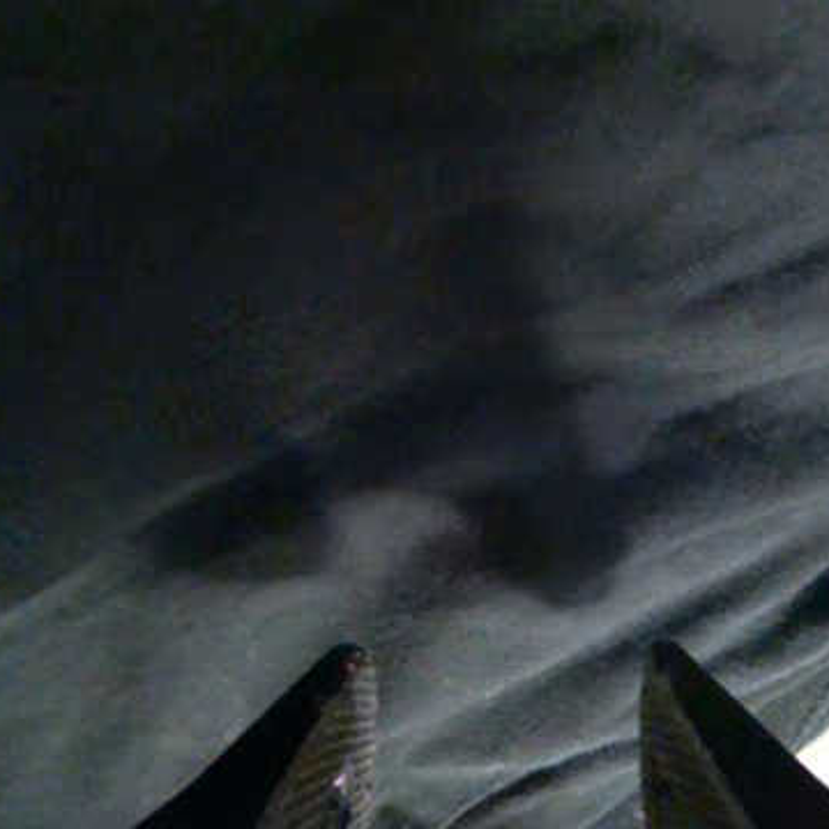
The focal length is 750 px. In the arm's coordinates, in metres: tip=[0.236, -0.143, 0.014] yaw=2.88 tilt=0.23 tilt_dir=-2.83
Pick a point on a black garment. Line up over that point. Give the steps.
Black garment: at (503, 337)
Where the gripper would land: (458, 588)
Offset right in the picture ≈ 0.006 m
Offset up in the picture ≈ 0.039 m
Picture right, in the arm's axes = (cos(yaw), sin(yaw)) = (cos(2.88), sin(2.88)) = (-0.966, 0.259)
Picture up, in the arm's axes = (-sin(yaw), cos(yaw)) = (-0.259, -0.966)
Move = offset right · picture right + offset up · picture up = 0.006 · (-0.966, 0.259) + 0.039 · (-0.259, -0.966) = (-0.016, -0.036) m
Goal = tip + move = (0.236, -0.143) + (-0.016, -0.036) = (0.220, -0.179) m
Length of the move = √((-0.016)² + (-0.036)²) = 0.039 m
Lined up already (within 0.02 m)? 0.039 ≥ 0.02, so no
